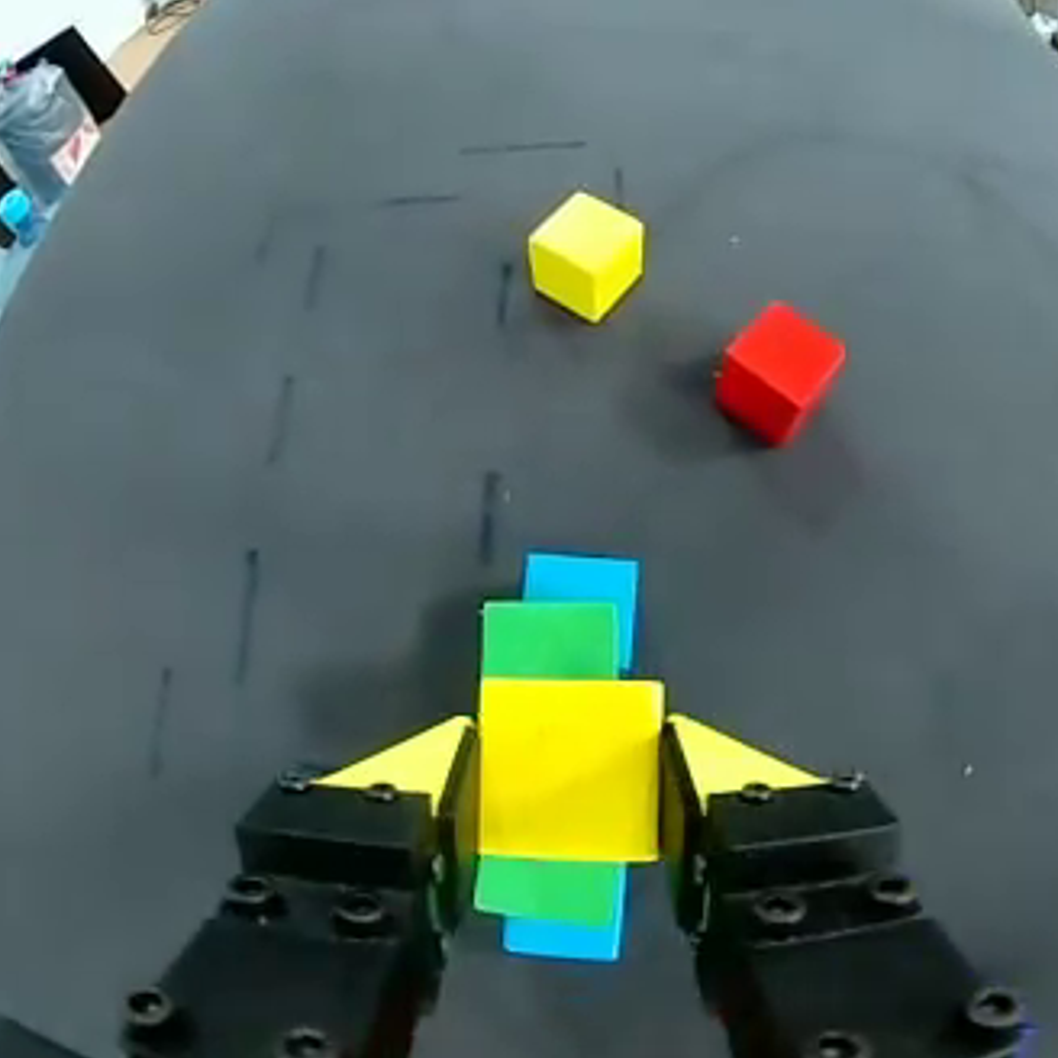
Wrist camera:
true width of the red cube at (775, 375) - 3.3 cm
